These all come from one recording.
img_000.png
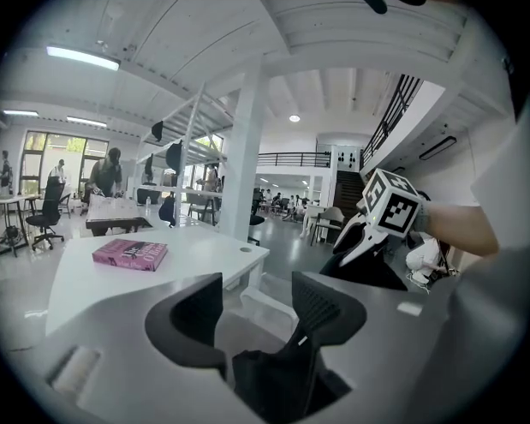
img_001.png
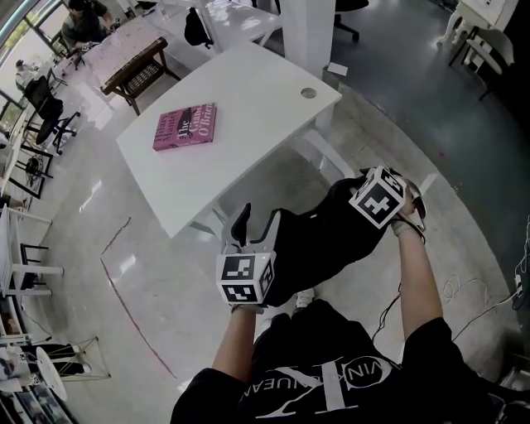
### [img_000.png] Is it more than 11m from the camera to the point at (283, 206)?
no

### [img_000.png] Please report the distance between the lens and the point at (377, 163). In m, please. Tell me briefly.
The depth of the point at (377, 163) is 3.22m.

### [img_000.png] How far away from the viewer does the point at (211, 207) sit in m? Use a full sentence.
The distance between the camera and the point at (211, 207) comes out to 2.05m.

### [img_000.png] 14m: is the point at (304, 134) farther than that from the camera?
no

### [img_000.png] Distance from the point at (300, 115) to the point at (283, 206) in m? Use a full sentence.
From the point at (283, 206) to the point at (300, 115) it is 5.39m.

